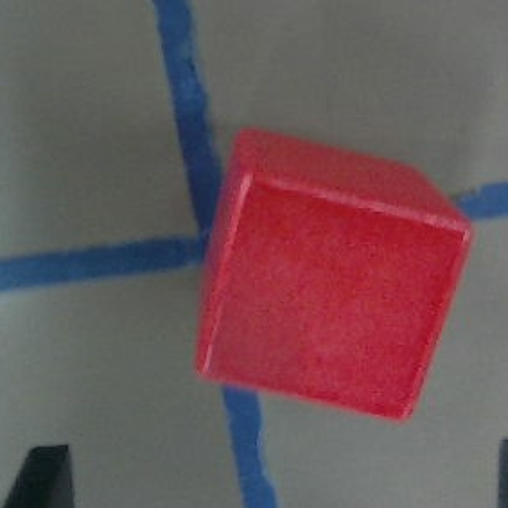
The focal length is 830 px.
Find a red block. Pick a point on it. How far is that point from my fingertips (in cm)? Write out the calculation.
Where the fingertips would meet: pixel (281, 474), depth ≈ 16.0 cm
Red block: pixel (338, 252), depth ≈ 17.1 cm
Ahead = object depth − fingertip depth = 17.1 − 16.0 = 1.1 cm
Right of the fingertips ≈ 1.3 cm
Down from the fingertips ≈ -4.2 cm
Distance = √(ahead² + right² + down²) = √(1.1² + 1.3² + (-4.2)²) = 4.5 cm
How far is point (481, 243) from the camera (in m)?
0.221
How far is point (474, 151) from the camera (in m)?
0.215
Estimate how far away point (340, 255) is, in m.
0.172
